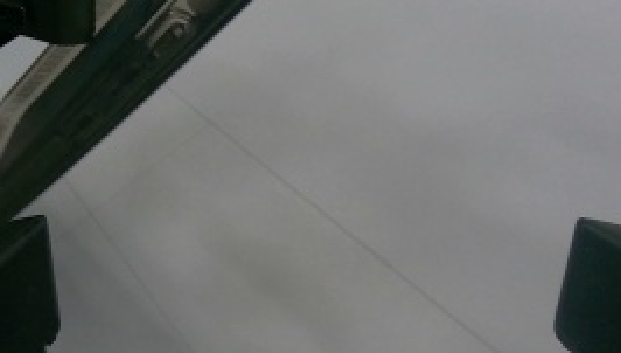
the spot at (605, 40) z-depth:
294 mm.
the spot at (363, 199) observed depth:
260 mm.
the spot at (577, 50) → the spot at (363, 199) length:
146 mm.
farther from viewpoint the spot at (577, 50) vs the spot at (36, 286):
The spot at (577, 50).
